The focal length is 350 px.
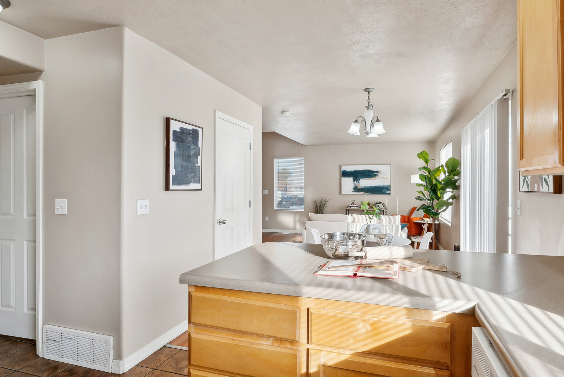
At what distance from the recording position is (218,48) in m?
2.76

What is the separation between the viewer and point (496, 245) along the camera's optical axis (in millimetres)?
2860

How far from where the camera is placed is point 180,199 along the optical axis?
9.87ft

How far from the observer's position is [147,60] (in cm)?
264

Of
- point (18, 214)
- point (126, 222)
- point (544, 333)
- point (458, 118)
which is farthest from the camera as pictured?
point (458, 118)

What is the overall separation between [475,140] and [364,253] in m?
2.67

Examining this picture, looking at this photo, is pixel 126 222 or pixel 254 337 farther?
pixel 126 222

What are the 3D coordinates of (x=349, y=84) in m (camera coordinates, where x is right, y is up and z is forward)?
(0.73, 1.11, 3.63)

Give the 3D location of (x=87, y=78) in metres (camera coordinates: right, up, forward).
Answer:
(-1.37, 0.78, 2.56)

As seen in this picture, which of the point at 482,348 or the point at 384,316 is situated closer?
the point at 482,348

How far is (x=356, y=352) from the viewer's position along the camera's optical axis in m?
1.28

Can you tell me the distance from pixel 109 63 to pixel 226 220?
1851mm

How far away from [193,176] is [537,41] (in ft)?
8.60

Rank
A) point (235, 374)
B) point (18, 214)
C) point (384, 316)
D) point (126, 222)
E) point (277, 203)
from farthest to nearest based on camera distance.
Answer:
point (277, 203), point (18, 214), point (126, 222), point (235, 374), point (384, 316)

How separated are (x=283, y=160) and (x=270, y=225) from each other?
1.74 metres

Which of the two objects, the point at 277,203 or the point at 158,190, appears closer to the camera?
the point at 158,190

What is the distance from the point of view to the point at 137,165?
2552mm

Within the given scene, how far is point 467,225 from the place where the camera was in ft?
13.5

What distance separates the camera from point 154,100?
8.92 ft

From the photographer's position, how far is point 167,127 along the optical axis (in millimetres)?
2834

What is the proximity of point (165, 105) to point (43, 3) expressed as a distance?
0.94 m

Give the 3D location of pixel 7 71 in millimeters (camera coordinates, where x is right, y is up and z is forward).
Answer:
(-2037, 877, 2745)

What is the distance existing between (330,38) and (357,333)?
6.69 ft
